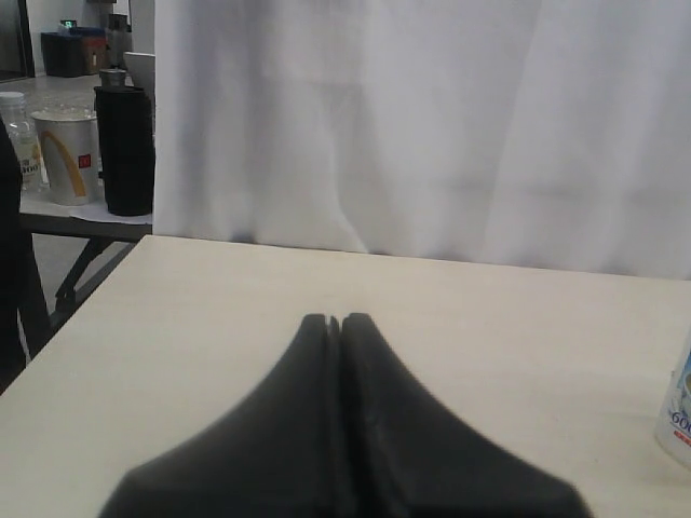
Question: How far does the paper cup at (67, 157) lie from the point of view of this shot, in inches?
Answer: 30.7 inches

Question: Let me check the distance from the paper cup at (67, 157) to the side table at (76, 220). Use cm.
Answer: 9.4 centimetres

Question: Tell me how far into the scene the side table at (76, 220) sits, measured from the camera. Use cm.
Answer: 77.9 centimetres

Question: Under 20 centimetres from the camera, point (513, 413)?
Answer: nope

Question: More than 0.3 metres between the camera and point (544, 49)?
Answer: yep

